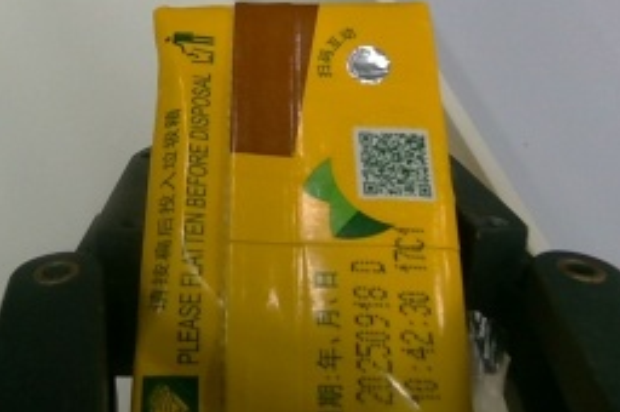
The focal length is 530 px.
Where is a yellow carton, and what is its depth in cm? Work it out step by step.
Location: (303, 321)
Opposite edges: (148, 231), (454, 231)
Size in the image = 454 - 148 = 306 px
Real size ≈ 4.3 cm
Depth = focal length × real size / size in the image = 530 × 4.3 / 306 = 7.4 cm
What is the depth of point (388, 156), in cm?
7.6
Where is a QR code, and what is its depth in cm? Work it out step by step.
Location: (393, 149)
Opposite edges: (357, 164), (429, 164)
Size in the image = 429 - 357 = 72 px
Real size ≈ 1.1 cm
Depth = focal length × real size / size in the image = 530 × 1.1 / 72 = 8.1 cm
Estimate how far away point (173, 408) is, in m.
0.07
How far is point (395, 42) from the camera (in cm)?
8.3
